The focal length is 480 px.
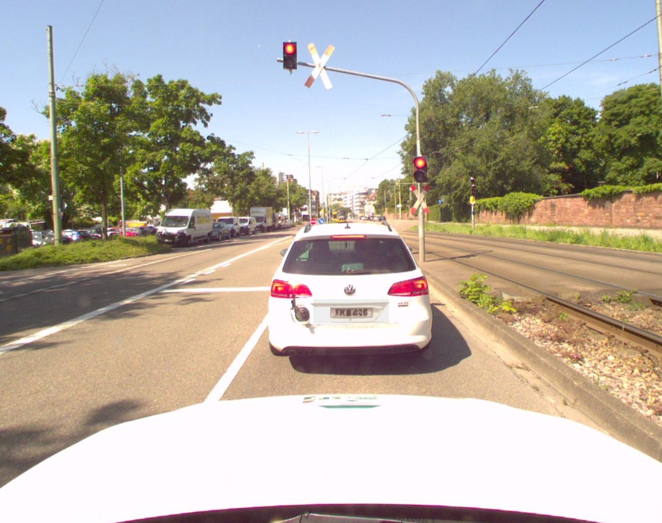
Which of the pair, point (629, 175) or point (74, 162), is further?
point (629, 175)

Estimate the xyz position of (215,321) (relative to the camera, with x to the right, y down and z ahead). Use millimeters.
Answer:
(-1709, 844, 7190)

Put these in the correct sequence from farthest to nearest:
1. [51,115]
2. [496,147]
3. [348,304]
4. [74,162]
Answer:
[496,147] > [74,162] > [51,115] > [348,304]

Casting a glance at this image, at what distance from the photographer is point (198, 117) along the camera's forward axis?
34838mm

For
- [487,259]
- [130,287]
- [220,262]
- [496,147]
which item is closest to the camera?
[130,287]

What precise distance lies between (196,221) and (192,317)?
2572 cm

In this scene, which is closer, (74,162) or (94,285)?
(94,285)

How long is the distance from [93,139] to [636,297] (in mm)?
25589

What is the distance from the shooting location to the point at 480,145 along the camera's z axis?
4845cm

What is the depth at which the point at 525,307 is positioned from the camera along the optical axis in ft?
24.6

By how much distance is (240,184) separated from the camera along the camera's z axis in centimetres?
5365

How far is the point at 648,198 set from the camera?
2231 cm

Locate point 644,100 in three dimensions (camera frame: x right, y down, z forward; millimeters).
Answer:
(49029, -24964, 72001)

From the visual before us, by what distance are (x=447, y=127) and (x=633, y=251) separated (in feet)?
139

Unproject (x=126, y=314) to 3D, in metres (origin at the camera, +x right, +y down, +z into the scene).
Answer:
(-3.33, 0.82, 7.92)

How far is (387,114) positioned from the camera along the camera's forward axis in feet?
66.7

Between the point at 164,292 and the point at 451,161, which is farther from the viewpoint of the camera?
the point at 451,161

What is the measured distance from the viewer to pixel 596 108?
74.3m

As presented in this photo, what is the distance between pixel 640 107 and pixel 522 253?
247ft

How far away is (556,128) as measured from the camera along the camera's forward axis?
7160cm

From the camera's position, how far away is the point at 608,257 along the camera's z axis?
12.8 meters

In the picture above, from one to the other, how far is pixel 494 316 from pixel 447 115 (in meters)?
51.6

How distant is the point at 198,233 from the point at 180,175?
4.67 meters
